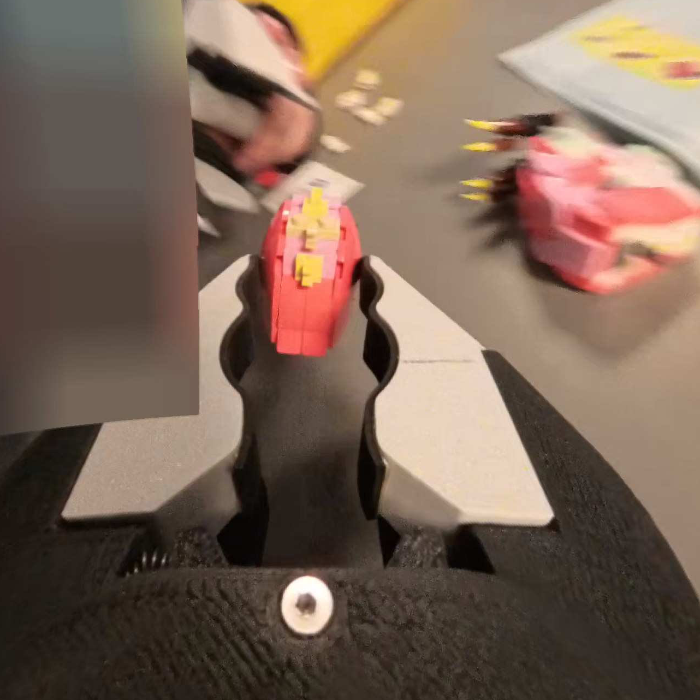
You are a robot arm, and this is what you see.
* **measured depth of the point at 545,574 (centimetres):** 6.3
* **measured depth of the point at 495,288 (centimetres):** 19.9
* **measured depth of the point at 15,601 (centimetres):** 5.5
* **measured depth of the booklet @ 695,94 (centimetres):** 20.2
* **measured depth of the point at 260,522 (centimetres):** 18.1
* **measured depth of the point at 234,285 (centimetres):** 11.4
